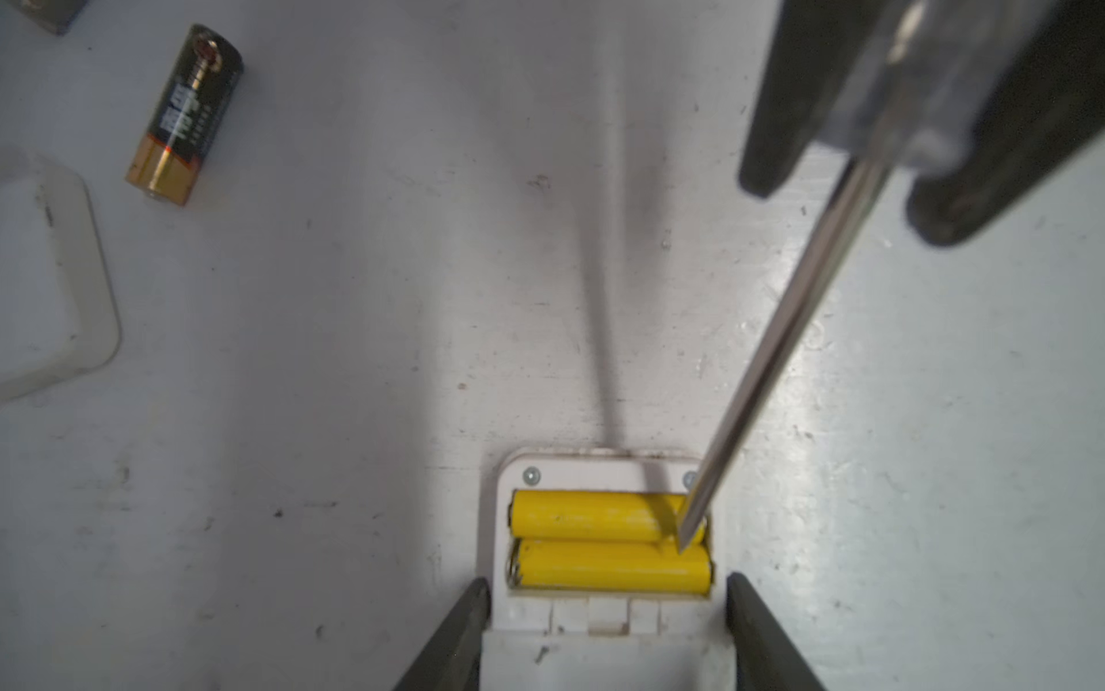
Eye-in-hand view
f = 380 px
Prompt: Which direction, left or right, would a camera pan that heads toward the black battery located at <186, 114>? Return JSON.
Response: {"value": "left"}

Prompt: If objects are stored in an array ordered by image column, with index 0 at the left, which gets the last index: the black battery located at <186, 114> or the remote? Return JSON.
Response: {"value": "the remote"}

